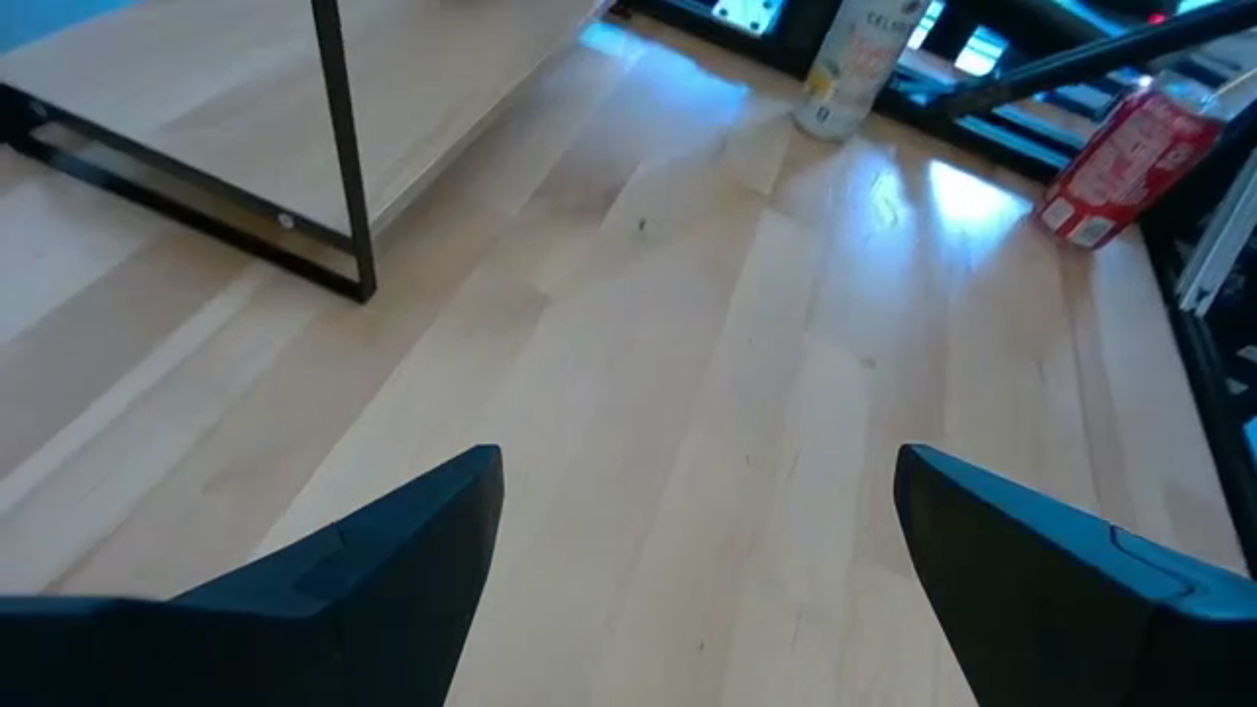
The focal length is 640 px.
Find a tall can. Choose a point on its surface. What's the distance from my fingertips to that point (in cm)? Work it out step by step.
Where the fingertips would meet: pixel (693, 471), depth ≈ 11.0 cm
Tall can: pixel (845, 107), depth ≈ 49.4 cm
Ahead = object depth - fingertip depth = 49.4 - 11.0 = 38.4 cm
Right of the fingertips ≈ 15.5 cm
Down from the fingertips ≈ -21.7 cm
Total distance = sqrt(ahead^2 + right^2 + down^2) = sqrt(38.4^2 + 15.5^2 + (-21.7)^2) = 46.8 cm
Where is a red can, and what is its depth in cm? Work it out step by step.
Location: (1153, 138)
Opposite edges: (1098, 130), (1160, 193)
Apparent size = sqrt((1160 - 1098)^2 + (193 - 130)^2) = 88 px
Real size ≈ 6.3 cm
Distance = focal length * real size / apparent size = 640 * 6.3 / 88 = 45.8 cm
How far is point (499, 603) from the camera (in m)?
0.251
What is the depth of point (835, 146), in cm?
51.9
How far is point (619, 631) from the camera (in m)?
0.256
